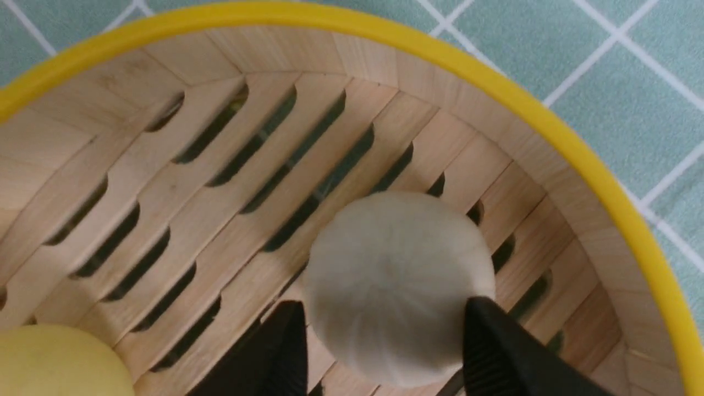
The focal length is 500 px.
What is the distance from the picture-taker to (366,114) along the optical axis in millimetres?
171

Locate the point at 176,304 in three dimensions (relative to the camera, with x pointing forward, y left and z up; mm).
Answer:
(170, 63, -33)

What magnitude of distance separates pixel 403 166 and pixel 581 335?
0.08 metres

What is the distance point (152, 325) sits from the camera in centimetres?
16.9

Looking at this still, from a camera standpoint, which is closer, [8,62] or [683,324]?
[683,324]

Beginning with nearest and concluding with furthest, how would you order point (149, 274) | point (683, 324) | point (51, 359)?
point (683, 324)
point (51, 359)
point (149, 274)

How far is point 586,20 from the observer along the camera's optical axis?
7.52 inches

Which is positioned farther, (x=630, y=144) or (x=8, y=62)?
(x=8, y=62)

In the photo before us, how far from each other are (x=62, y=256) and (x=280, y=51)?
105 millimetres

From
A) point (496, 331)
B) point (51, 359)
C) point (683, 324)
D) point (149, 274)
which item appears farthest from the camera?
point (149, 274)

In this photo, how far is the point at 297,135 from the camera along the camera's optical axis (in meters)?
0.17

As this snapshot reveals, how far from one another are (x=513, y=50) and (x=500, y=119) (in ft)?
0.21

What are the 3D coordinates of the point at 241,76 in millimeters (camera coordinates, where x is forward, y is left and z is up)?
(176, 43, 46)

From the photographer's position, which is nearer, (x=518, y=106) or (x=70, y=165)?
(x=518, y=106)

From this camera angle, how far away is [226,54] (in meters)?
0.16

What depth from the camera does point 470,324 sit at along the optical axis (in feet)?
0.37

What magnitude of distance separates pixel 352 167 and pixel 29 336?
0.11 m

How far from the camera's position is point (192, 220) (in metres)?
0.17

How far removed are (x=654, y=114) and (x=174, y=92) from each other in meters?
0.17

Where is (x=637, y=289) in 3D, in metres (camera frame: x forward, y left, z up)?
(0.127, -0.070, -0.021)

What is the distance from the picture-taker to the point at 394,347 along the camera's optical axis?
129mm

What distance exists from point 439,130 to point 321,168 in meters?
0.04

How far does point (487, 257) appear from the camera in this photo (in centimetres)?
13.9
